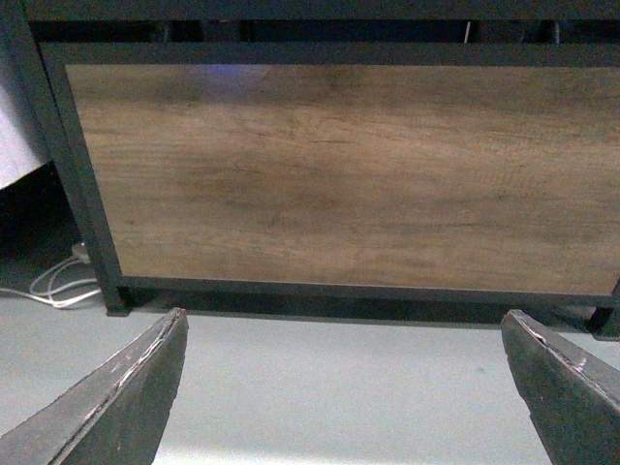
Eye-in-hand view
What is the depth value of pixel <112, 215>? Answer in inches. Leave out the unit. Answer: 25.8
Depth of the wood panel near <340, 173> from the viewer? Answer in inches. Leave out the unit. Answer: 23.2
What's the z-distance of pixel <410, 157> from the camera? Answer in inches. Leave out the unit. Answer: 22.4
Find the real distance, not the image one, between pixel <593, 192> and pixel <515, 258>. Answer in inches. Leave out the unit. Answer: 5.9
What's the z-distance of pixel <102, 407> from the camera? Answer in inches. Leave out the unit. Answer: 2.6
